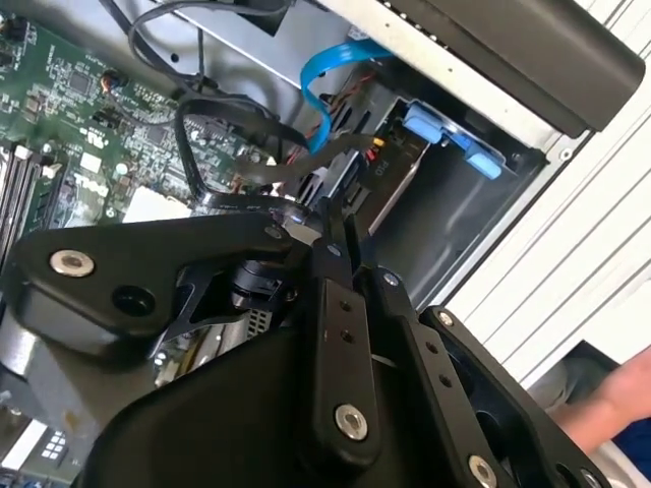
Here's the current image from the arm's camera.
Query: Pixel (x=221, y=54) vs pixel (x=39, y=365), which is nearer the lens?
Result: Pixel (x=39, y=365)
Query: Give the depth of pixel (x=514, y=25) relative to the camera.
Result: 14.0 centimeters
Query: the depth at pixel (x=276, y=436)?
Result: 6.6 centimeters
Query: Find the depth of pixel (x=551, y=43).
Result: 14.3 centimeters
Query: What's the camera's distance to pixel (x=368, y=261)?
Result: 13.5 centimeters
